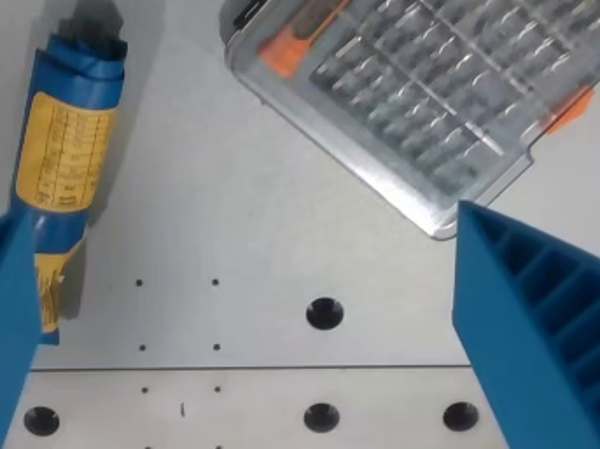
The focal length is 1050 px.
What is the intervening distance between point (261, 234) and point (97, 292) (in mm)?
84

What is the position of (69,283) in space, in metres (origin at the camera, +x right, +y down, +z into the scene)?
(-0.109, 0.028, 0.495)

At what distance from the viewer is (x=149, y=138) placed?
1.522 ft

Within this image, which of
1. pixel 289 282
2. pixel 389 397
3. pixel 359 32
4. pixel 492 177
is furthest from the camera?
pixel 389 397

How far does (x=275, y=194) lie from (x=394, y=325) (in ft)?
0.303

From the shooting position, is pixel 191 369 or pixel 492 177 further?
pixel 191 369

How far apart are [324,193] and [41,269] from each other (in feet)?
0.429

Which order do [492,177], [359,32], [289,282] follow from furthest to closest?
[289,282] > [492,177] > [359,32]

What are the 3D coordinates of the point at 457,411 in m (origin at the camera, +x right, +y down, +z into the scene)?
(0.080, 0.095, 0.542)

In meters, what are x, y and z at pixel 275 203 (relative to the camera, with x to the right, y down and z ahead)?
(-0.011, -0.010, 0.482)

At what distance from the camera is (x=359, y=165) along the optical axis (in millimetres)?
463

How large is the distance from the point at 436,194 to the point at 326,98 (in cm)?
6.8

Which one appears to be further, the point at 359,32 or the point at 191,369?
the point at 191,369

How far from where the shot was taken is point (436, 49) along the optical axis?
43.7 centimetres

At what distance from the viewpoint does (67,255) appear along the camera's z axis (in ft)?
1.507

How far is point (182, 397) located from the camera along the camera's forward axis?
1.734 feet

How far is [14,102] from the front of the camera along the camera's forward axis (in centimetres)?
45.3

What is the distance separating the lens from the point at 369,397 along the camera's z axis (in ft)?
1.755

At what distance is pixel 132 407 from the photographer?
0.529 metres

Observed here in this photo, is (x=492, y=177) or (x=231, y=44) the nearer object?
(x=231, y=44)

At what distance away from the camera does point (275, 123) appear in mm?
464

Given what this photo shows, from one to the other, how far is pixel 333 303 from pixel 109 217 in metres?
0.115

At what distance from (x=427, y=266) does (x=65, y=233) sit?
6.68 inches
